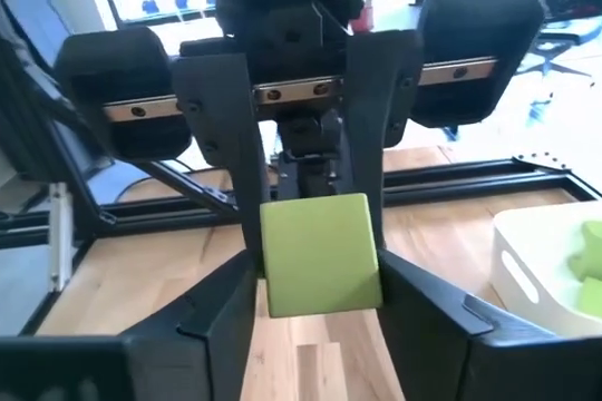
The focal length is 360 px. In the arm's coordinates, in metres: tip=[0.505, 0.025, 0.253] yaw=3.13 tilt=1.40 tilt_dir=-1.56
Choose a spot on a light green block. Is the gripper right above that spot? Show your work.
Light green block: at (318, 240)
Where the gripper would land: (319, 262)
Offset right in the picture ~ 0.000 m
Offset up in the picture ~ -0.004 m
Picture right, in the arm's axes = (cos(yaw), sin(yaw)) = (cos(3.13), sin(3.13)) = (-1.000, 0.012)
Picture up, in the arm's axes = (-sin(yaw), cos(yaw)) = (-0.012, -1.000)
Move = offset right * picture right + offset up * picture up = 0.000 * (-1.000, 0.012) + (-0.004) * (-0.012, -1.000) = (0.000, 0.004) m
Goal = tip + move = (0.505, 0.025) + (0.000, 0.004) = (0.505, 0.029) m
Distance to move = sqrt(0.000**2 + 0.004**2) = 0.004 m
Lined up (within 0.02 m)? 0.004 < 0.02, so yes
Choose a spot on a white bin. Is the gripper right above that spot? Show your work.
White bin: at (539, 237)
Where the gripper would land: (319, 262)
Offset right in the picture ~ 0.240 m
Offset up in the picture ~ 0.229 m
Picture right, in the arm's axes = (cos(yaw), sin(yaw)) = (cos(3.13), sin(3.13)) = (-1.000, 0.012)
Picture up, in the arm's axes = (-sin(yaw), cos(yaw)) = (-0.012, -1.000)
Move = offset right * picture right + offset up * picture up = 0.240 * (-1.000, 0.012) + 0.229 * (-0.012, -1.000) = (-0.243, -0.226) m
Goal = tip + move = (0.505, 0.025) + (-0.243, -0.226) = (0.262, -0.201) m
Distance to move = sqrt((-0.243)**2 + (-0.226)**2) = 0.332 m
Lined up (within 0.02 m)? 0.332 >= 0.02, so no
